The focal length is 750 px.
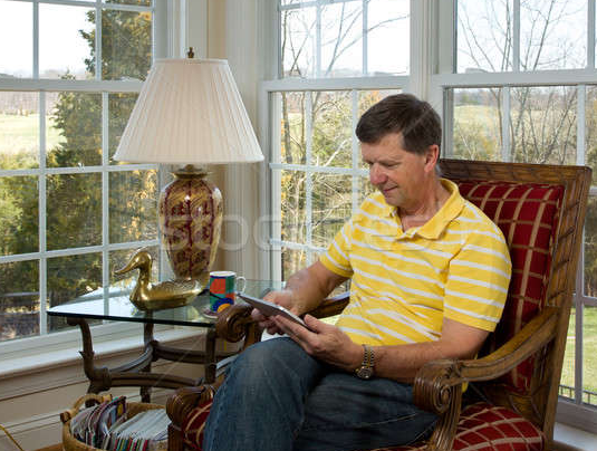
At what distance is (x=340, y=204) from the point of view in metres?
3.02

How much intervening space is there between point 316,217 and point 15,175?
3.99 ft

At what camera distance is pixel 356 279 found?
2.15 m

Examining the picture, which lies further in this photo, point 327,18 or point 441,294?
point 327,18

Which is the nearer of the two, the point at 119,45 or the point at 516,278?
the point at 516,278

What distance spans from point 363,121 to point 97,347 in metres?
1.78

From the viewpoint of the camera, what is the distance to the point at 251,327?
7.18 feet

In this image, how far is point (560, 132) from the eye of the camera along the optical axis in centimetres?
226

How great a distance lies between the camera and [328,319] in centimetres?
313

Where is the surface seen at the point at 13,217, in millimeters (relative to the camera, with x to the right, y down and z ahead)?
(-1125, -33, 2975)

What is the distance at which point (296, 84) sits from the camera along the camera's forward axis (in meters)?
3.20

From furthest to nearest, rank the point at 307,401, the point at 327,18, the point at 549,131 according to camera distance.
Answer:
1. the point at 327,18
2. the point at 549,131
3. the point at 307,401

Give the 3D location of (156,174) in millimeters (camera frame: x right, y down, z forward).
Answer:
(-641, -230, 3392)

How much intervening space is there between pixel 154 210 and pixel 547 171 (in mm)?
1863

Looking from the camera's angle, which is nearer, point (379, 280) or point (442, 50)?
point (379, 280)

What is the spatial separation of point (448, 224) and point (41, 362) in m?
1.83

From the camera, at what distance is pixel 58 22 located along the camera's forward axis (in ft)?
9.95

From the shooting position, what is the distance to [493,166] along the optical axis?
2.25 m

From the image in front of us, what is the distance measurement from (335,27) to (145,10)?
0.87 metres

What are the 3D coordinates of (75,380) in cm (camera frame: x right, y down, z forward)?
(-93, 64, 311)

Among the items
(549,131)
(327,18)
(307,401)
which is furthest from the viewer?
(327,18)

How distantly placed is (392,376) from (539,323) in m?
0.42

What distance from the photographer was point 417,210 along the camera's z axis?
2049mm
